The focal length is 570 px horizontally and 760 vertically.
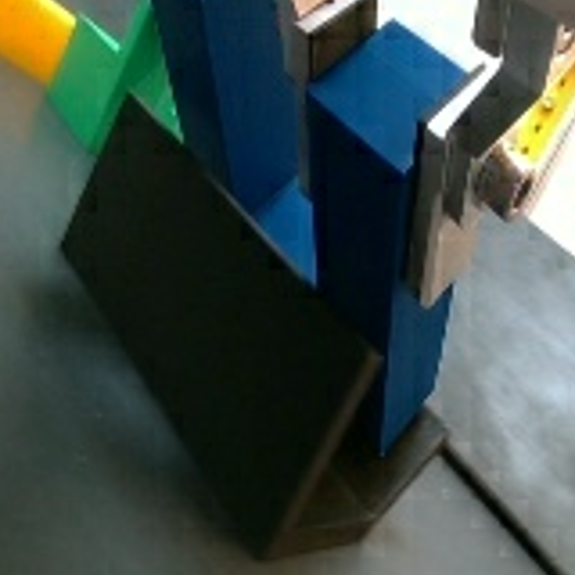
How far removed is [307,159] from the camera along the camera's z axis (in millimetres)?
141

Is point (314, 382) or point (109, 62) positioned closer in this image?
point (314, 382)

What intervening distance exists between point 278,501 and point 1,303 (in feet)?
0.273

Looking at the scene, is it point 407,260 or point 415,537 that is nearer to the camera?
point 407,260

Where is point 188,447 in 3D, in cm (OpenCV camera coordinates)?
(-2.7, 3.4, 16.0)

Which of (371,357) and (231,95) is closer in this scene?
(371,357)

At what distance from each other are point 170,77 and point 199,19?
0.030 metres

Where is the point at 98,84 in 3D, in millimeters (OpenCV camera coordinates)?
(-109, -88, 345)

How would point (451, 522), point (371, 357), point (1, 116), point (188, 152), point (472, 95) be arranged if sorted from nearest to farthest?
point (472, 95), point (371, 357), point (188, 152), point (451, 522), point (1, 116)

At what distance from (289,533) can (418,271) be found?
63 millimetres

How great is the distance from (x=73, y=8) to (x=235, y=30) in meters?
0.373

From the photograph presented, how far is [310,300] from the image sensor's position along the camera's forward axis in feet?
0.475

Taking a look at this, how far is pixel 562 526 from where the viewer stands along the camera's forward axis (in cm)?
31.4

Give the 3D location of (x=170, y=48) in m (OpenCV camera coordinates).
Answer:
(-0.034, -0.053, 0.175)

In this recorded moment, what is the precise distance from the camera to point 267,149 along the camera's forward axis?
191mm

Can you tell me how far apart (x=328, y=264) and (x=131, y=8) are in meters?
0.448

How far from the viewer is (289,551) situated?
150 millimetres

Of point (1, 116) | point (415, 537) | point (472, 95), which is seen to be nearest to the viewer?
point (472, 95)

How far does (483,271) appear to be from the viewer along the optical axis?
1.428 ft

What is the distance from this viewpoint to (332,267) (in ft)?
0.492

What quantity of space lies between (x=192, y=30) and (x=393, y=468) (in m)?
0.123

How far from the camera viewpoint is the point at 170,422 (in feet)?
0.541

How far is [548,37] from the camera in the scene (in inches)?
3.60
